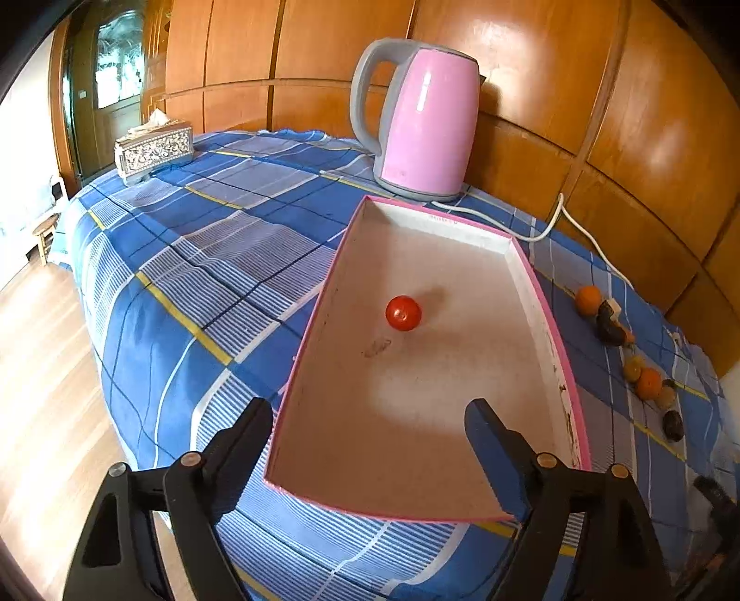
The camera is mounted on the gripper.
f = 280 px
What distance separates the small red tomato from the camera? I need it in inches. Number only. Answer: 7.7
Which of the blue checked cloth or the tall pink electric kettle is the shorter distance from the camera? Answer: blue checked cloth
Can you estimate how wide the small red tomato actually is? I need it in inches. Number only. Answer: 1.0
